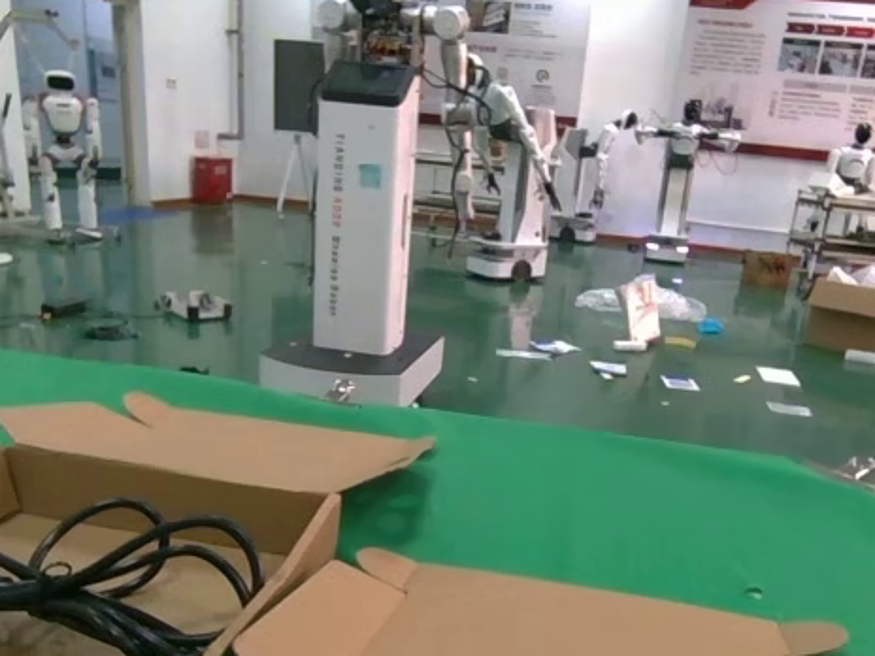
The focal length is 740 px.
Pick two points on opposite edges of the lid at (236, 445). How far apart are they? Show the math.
Actual span: about 30.1 cm
Endpoints: (3, 409), (392, 469)
Apparent span = sqrt((392 - 3)^2 + (469 - 409)^2) = 394 px
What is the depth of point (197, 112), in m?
6.68
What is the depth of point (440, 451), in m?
0.70
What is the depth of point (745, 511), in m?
0.64
